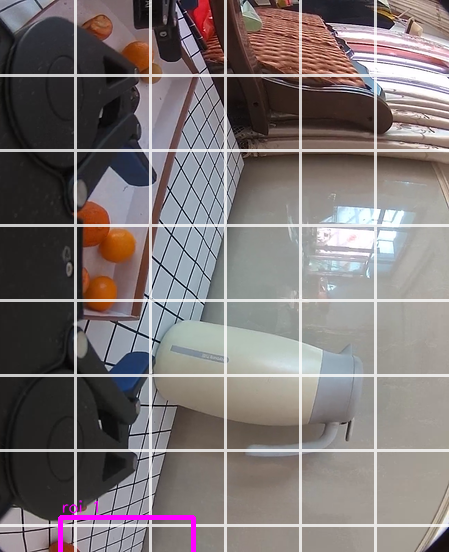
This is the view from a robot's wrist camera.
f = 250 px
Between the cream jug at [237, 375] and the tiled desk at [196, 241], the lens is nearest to the cream jug.
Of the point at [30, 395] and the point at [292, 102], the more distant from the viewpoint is the point at [292, 102].
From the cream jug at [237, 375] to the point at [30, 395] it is 11.2 in.
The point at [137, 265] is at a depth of 9.8 in.
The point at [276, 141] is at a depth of 24.2 in.
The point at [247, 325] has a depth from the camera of 18.6 in.
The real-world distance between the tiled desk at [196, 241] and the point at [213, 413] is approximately 10.6 in.
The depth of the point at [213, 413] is 12.4 in.
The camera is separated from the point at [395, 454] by 10.5 in.
